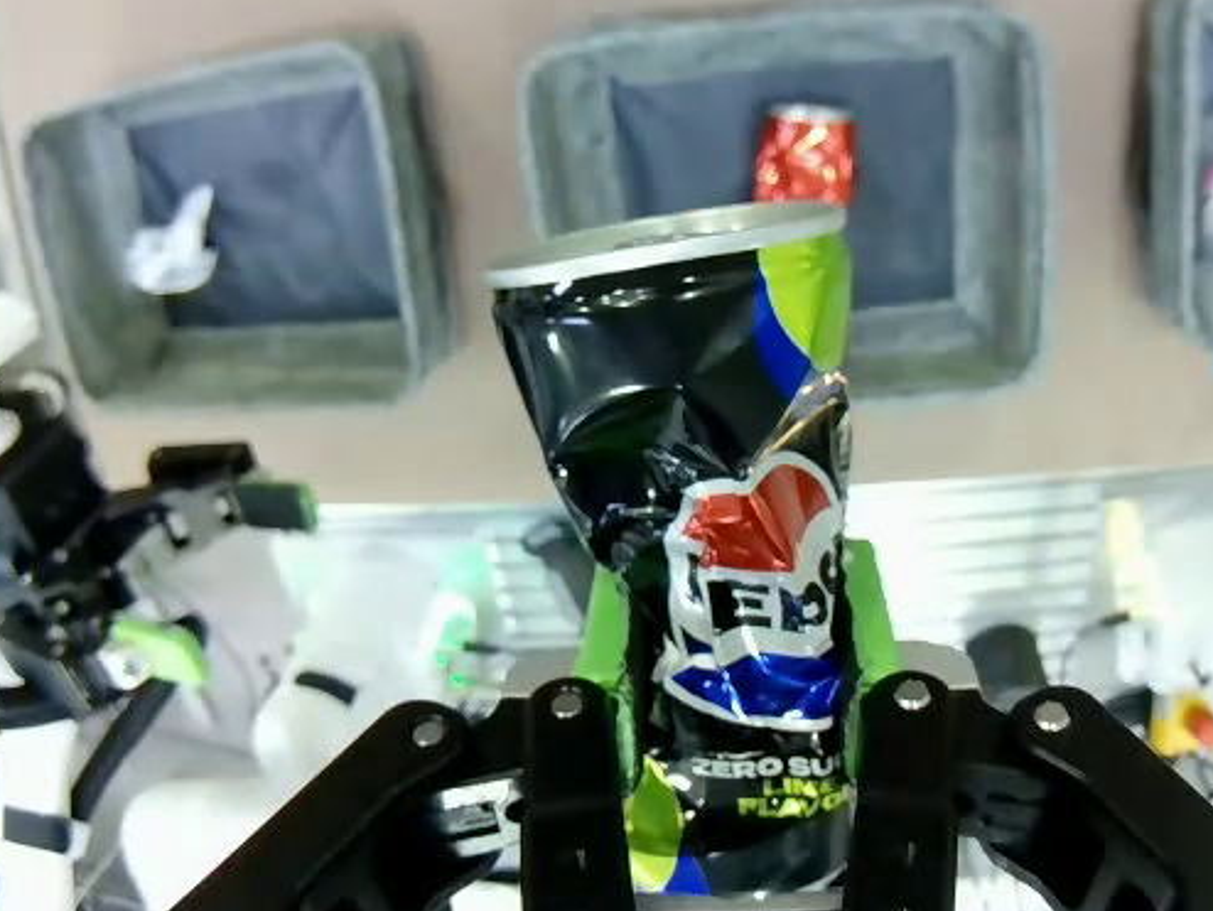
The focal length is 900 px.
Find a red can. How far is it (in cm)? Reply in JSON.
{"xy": [806, 160], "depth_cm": 49.4}
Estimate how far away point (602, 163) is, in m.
0.542
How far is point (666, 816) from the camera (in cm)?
12.4
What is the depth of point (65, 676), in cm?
31.1
